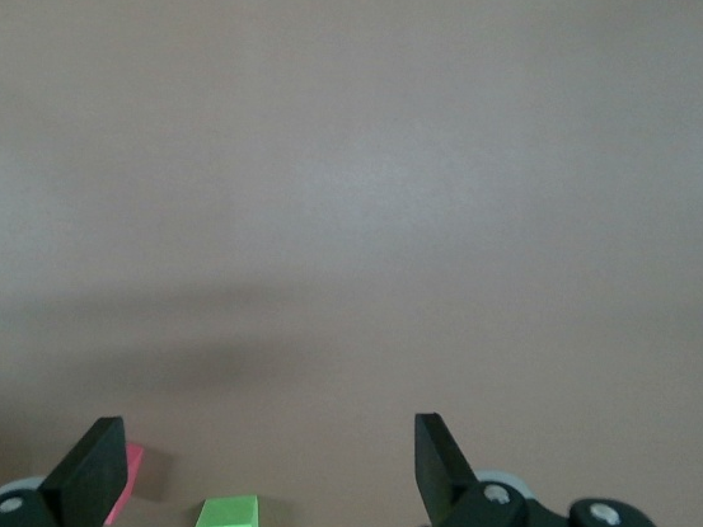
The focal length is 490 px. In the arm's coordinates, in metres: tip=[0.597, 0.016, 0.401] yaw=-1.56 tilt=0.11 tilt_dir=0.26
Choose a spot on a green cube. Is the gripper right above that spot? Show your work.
Green cube: pixel (229, 520)
Where the gripper would land: (301, 288)
Error right in the image ≈ -0.080 m
Error up in the image ≈ -0.245 m
Image right, in the arm's axes = (cos(yaw), sin(yaw)) = (cos(-1.56), sin(-1.56)) = (0.011, -1.000)
Image up, in the arm's axes = (-sin(yaw), cos(yaw)) = (1.000, 0.011)
Move = error right * image right + error up * image up = -0.080 * (0.011, -1.000) + (-0.245) * (1.000, 0.011) = (-0.246, 0.077) m
New position = tip + move = (0.597, 0.016) + (-0.246, 0.077) = (0.351, 0.093) m
Distance to move = sqrt((-0.246)^2 + 0.077^2) = 0.258 m
Lined up (within 0.02 m)? 0.258 >= 0.02, so no
